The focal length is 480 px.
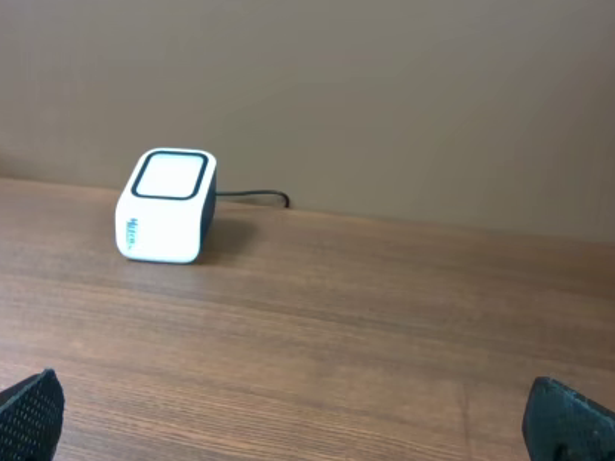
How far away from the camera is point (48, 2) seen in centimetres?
57.5

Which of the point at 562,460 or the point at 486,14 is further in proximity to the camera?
the point at 486,14

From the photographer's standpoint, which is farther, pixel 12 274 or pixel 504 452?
pixel 12 274

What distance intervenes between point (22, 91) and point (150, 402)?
513 mm

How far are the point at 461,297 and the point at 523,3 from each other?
0.312m

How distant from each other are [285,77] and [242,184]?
0.154 m

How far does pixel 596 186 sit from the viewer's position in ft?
1.880

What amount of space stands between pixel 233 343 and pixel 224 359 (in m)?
0.020

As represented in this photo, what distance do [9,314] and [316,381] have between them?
27.2 centimetres

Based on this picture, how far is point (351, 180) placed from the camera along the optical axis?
618 mm

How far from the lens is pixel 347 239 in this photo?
571 millimetres

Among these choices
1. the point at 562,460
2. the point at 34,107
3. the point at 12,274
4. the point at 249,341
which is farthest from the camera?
the point at 34,107

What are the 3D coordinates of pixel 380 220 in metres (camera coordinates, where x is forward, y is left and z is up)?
(0.628, -0.094, 0.014)

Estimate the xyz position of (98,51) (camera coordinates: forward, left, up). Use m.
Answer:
(0.593, 0.264, 0.227)

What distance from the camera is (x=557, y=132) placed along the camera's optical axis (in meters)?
0.553

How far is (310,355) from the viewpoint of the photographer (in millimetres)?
387

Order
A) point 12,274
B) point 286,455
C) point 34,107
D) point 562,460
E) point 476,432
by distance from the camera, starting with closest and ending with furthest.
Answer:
point 562,460 → point 286,455 → point 476,432 → point 12,274 → point 34,107

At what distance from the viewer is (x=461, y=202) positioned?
609mm

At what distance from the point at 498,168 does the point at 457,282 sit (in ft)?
0.561

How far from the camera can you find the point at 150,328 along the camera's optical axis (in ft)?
1.330

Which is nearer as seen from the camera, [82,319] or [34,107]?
[82,319]

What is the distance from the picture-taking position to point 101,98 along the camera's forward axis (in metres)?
0.621

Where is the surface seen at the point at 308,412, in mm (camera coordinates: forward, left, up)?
(333, -1, -125)
